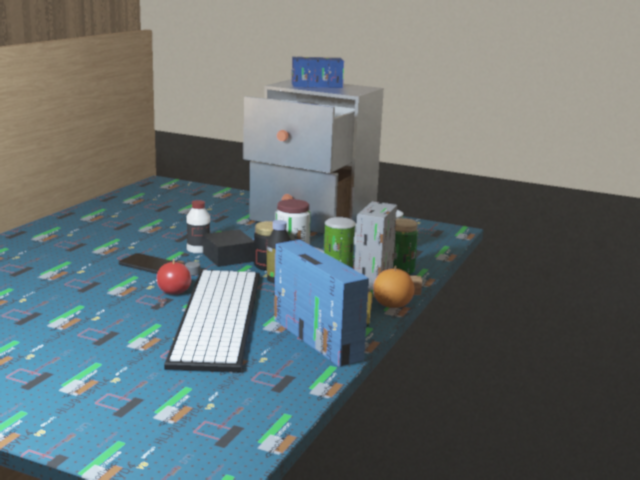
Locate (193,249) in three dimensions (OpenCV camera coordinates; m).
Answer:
(-0.295, 0.022, 1.975)

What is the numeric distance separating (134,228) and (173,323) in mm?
583

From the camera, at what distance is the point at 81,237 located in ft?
6.711

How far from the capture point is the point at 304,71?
7.087ft

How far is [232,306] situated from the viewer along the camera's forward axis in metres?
1.649

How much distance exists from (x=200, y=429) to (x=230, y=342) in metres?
0.267

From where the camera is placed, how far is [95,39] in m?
2.253

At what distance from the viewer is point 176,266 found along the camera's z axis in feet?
5.629

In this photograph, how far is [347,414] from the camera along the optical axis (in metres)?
2.983

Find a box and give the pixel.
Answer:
[317,72]

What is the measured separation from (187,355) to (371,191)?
0.950 m

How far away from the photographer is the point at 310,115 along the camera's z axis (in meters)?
2.000

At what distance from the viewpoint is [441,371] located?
130.54 inches

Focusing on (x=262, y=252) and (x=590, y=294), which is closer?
(x=262, y=252)

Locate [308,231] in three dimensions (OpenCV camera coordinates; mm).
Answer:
(-27, -20, 1970)

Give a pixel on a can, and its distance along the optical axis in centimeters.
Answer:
(340,240), 182.4 centimeters

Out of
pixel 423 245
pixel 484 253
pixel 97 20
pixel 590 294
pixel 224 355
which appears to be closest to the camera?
pixel 224 355

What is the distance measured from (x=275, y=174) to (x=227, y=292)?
0.500m

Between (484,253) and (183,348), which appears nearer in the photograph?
(183,348)
